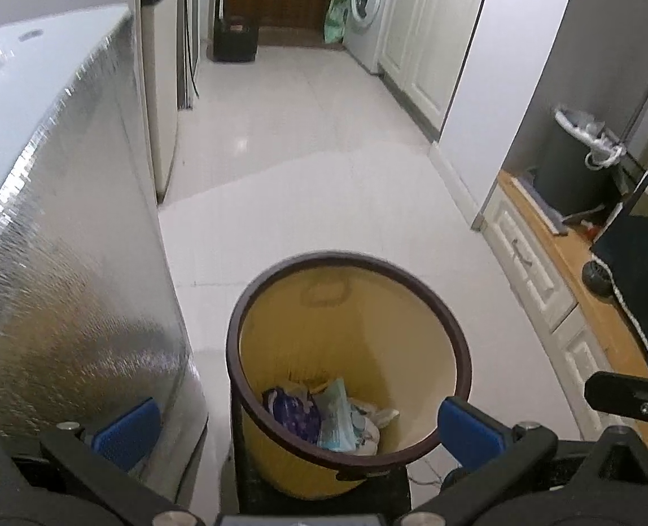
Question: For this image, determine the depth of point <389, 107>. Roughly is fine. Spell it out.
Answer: Two hundred four centimetres

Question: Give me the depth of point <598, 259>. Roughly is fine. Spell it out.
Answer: Ninety-five centimetres

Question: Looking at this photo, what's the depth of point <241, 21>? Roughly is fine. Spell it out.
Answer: Two hundred sixteen centimetres

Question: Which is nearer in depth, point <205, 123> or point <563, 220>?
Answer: Point <563, 220>

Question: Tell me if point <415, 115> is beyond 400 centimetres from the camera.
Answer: No

